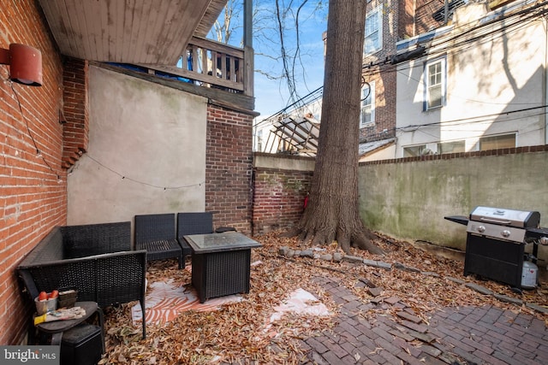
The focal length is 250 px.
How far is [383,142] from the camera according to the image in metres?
9.30

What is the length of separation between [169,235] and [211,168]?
1478 millimetres

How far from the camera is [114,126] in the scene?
4199 mm

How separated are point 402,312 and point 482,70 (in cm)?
782

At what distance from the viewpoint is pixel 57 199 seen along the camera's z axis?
10.7 ft

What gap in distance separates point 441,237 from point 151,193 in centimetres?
534

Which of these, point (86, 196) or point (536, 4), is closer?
point (86, 196)

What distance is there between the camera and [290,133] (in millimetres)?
9305

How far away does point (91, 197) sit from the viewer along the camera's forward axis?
405 cm

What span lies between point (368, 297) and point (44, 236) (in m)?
3.69

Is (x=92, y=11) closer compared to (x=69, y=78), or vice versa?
(x=92, y=11)

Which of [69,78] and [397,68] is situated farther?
[397,68]

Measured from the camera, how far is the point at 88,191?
4035mm

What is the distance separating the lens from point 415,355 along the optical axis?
2.05 m

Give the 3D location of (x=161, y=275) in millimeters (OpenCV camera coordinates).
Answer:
(-1663, 1378, 3703)

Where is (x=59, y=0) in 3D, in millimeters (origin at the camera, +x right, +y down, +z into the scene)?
(-2046, -1740, 2393)

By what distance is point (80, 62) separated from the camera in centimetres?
367

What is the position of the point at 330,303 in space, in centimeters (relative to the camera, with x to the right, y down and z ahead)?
(64, 139, 286)

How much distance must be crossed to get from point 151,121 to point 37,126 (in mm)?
2183

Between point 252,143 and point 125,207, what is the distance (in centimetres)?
269

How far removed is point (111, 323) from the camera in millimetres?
2439

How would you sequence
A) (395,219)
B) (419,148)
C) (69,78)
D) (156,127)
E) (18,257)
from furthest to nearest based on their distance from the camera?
(419,148), (395,219), (156,127), (69,78), (18,257)

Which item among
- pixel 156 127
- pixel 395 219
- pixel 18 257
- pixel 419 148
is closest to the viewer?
pixel 18 257
